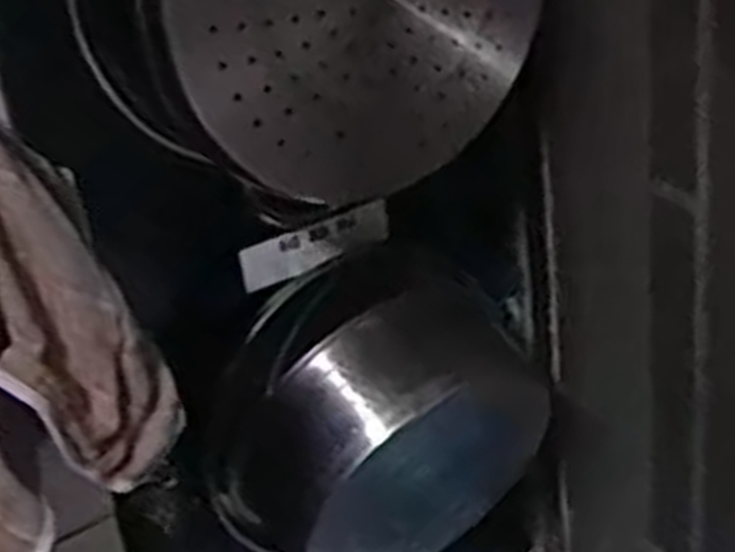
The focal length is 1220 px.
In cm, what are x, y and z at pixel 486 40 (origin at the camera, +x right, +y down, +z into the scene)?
(6.5, -12.9, 67.2)

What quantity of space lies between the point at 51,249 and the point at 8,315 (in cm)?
4.2

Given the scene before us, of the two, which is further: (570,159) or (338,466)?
(570,159)

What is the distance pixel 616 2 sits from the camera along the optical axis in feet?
2.64

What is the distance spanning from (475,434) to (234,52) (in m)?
0.28

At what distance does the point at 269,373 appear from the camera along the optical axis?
714 mm

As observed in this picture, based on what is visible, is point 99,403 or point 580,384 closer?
point 99,403

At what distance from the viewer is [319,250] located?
2.557 ft

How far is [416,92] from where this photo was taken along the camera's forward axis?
66.1 cm

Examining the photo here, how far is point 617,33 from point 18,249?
46.6 cm

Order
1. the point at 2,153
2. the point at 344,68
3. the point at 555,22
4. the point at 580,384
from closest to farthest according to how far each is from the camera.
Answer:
the point at 2,153 < the point at 344,68 < the point at 555,22 < the point at 580,384

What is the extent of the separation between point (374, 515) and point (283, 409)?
0.09m

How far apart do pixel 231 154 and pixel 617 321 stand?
0.42 metres

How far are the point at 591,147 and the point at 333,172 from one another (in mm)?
275

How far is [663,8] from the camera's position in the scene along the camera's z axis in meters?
0.81

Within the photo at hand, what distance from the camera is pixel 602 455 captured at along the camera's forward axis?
3.201 feet

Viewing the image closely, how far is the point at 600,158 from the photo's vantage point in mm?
874

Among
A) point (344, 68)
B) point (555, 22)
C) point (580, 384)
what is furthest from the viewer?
point (580, 384)

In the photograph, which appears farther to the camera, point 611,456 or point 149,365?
point 611,456

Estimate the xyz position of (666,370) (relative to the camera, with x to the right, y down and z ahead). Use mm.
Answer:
(233, 73, 941)

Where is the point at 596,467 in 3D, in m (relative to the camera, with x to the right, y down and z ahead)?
(0.184, 0.155, 0.978)

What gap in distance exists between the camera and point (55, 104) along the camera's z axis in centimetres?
61.7

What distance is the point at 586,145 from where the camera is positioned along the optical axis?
2.851 feet
